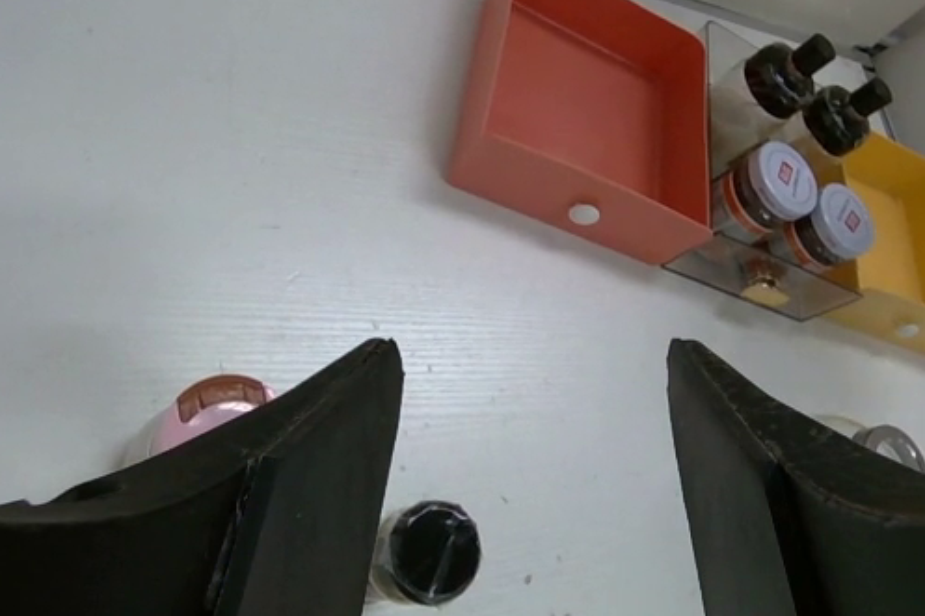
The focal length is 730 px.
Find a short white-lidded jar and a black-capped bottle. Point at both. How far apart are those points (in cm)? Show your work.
Short white-lidded jar: pixel (765, 192), depth ≈ 52.7 cm
Black-capped bottle: pixel (769, 86), depth ≈ 56.1 cm
Difference in the image plane ≈ 8.7 cm
Depth difference = 56.1 - 52.7 = 3.4 cm
Distance = √(difference in the image plane² + depth difference²) = √(8.7² + 3.4²) = 9.3 cm
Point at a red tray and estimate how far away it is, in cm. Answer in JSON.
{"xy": [583, 114], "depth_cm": 58.8}
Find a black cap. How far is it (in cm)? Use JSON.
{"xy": [814, 53], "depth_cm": 54.6}
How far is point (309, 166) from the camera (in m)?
0.446
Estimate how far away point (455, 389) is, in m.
0.442
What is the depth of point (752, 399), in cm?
10.6
